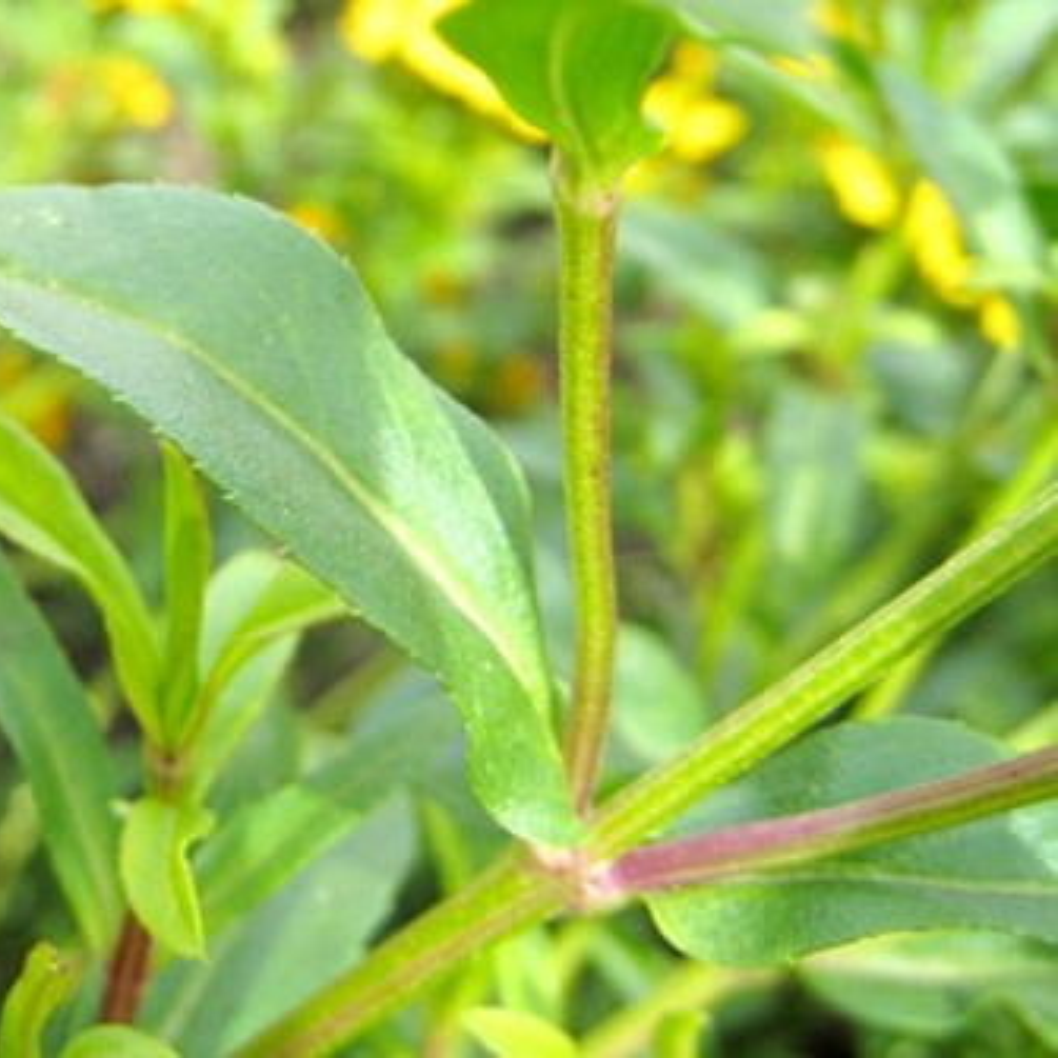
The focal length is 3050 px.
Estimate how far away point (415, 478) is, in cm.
21.0
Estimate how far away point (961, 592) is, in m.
0.195
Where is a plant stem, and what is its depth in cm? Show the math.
Pixel: (589, 462)
Edges: (557, 153), (589, 803)
Size in pixels = √((589 - 557)² + (803 - 153)²) = 651 px
Physical size ≈ 4.3 cm
Distance = focal length × physical size / size in pixels = 3050 × 4.3 / 651 = 20.1 cm
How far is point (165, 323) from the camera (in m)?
0.203
